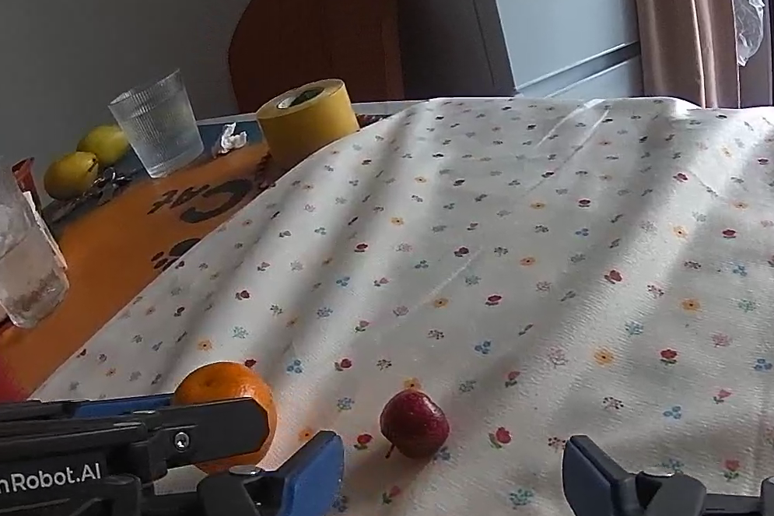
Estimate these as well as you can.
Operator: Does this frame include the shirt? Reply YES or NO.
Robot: NO
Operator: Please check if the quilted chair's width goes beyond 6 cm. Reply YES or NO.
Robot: I can't find the quilted chair in this picture.
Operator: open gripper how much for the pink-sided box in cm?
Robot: No pink-sided box in view, so I can't say.
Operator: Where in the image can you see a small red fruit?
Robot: <412, 424>
